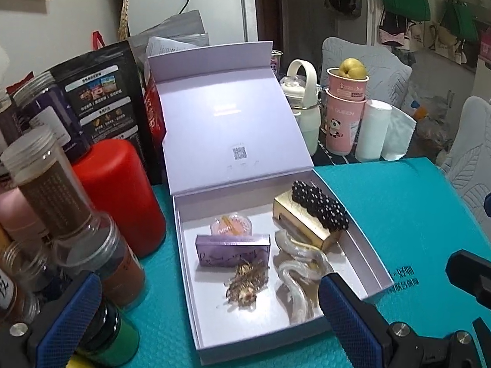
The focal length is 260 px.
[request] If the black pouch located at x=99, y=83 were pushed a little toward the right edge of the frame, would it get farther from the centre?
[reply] No
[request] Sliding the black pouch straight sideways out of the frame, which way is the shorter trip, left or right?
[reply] Left
